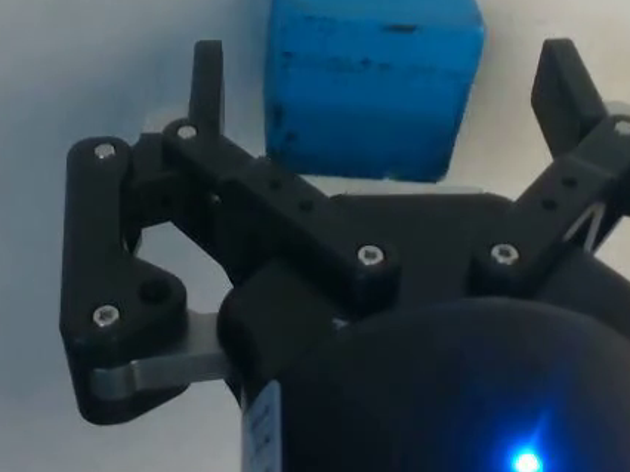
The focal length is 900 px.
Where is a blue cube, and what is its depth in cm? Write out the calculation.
Pixel: (377, 25)
Opposite edges: (268, 48), (476, 66)
Span in pixels = √((476 - 268)² + (66 - 48)²) = 209 px
True span ≈ 5.0 cm
Distance from the camera = focal length · true span / span in pixels = 900 · 5.0 / 209 = 21.5 cm
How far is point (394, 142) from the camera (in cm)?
23.1
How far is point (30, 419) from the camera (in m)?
0.39
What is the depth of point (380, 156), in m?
0.23
